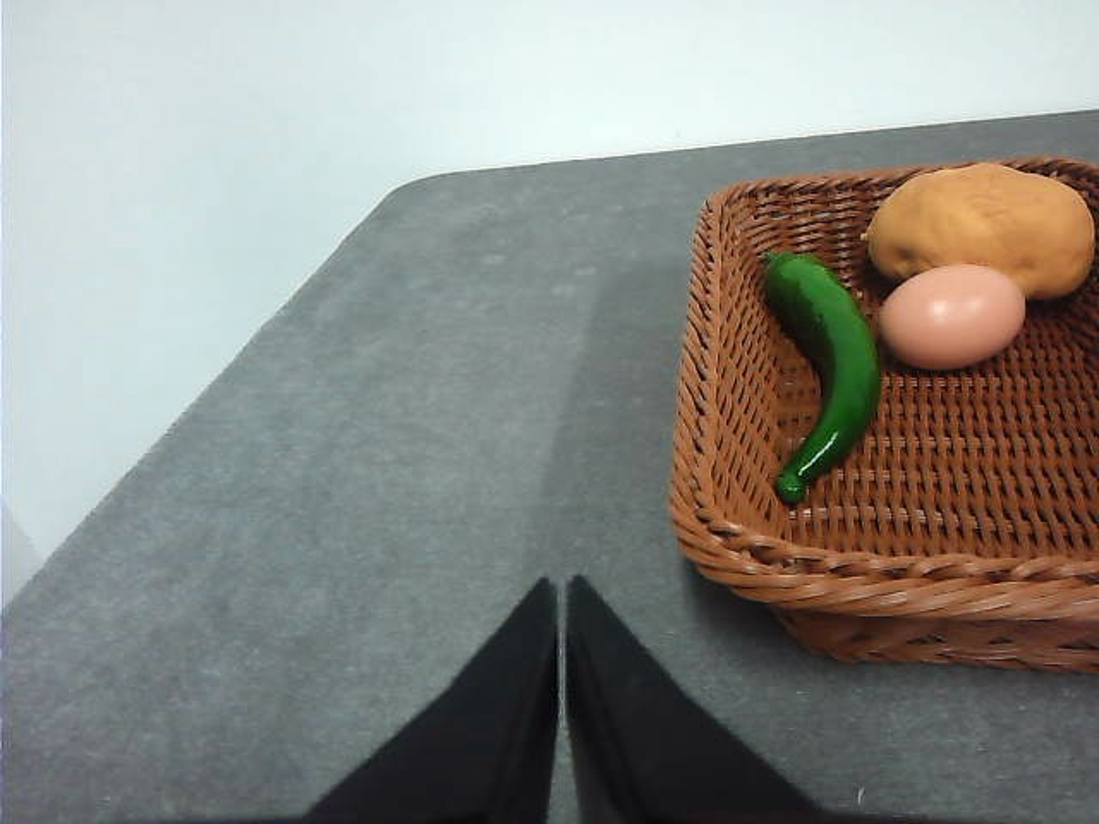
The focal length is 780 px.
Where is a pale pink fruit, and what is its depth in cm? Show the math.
Pixel: (948, 313)
Endpoints: (944, 269), (961, 368)
Span in pixels = √((961 − 944)² + (368 − 269)²) = 100 px
Physical span ≈ 4.3 cm
Depth = focal length × physical span / span in pixels = 780 × 4.3 / 100 = 33.5 cm
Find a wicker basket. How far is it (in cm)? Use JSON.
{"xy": [739, 534], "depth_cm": 20.4}
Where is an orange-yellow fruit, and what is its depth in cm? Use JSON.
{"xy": [983, 225], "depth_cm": 34.1}
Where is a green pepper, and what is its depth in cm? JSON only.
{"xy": [833, 368], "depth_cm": 31.4}
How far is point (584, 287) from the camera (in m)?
0.49
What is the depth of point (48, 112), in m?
0.76
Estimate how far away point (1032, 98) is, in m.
0.65
